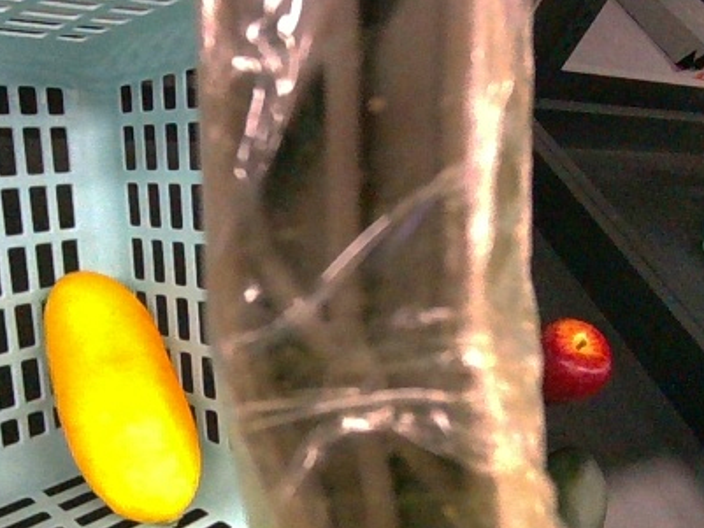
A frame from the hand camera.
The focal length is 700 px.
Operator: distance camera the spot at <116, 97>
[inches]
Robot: 13.1 inches
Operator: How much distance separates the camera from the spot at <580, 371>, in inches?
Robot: 26.9 inches
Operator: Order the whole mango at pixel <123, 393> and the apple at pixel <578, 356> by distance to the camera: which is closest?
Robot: The whole mango
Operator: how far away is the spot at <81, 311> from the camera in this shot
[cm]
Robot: 31.6 centimetres
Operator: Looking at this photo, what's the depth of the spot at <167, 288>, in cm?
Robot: 33.0 centimetres
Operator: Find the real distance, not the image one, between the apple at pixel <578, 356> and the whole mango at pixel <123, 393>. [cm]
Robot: 50.1 centimetres
